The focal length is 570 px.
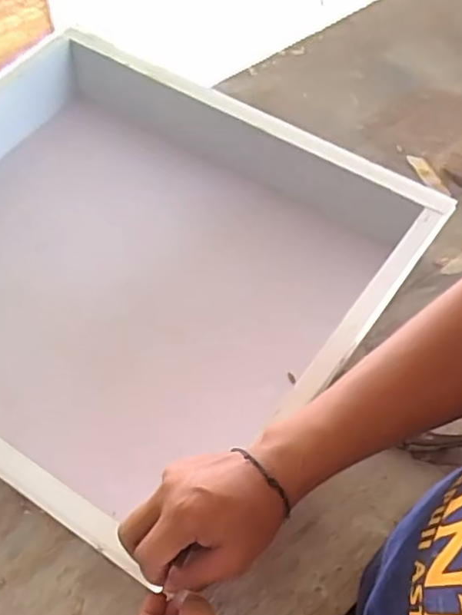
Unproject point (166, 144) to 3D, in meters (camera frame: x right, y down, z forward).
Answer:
(-0.077, -0.178, 0.702)

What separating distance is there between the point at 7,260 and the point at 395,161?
1.588ft

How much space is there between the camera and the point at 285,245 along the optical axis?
0.66 m

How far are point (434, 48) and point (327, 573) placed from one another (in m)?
0.73

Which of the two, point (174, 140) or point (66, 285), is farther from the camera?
point (174, 140)

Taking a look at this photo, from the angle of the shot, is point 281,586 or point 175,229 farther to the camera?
point 175,229

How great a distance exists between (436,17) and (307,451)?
2.529 feet

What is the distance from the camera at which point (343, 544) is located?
46.9cm

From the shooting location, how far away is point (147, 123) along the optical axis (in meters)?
0.71

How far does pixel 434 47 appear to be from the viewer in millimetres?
887

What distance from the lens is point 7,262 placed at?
0.61 meters

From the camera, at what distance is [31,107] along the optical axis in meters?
0.64

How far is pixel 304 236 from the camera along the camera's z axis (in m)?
0.67

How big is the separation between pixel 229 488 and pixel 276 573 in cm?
15.2

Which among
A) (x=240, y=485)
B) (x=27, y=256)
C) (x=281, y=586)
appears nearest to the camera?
(x=240, y=485)

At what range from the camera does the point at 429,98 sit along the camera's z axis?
0.84 meters

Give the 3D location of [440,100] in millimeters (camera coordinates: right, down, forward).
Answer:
(268, -256, 841)

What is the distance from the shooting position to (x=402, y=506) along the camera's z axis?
0.50 meters

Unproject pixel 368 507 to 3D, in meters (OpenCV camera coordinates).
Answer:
(0.123, 0.179, 0.495)

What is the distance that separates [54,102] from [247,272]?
0.885 ft

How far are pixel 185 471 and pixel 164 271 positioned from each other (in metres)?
0.31

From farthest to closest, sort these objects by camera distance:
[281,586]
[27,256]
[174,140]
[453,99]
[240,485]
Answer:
[453,99]
[174,140]
[27,256]
[281,586]
[240,485]

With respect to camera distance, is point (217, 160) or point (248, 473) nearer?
point (248, 473)
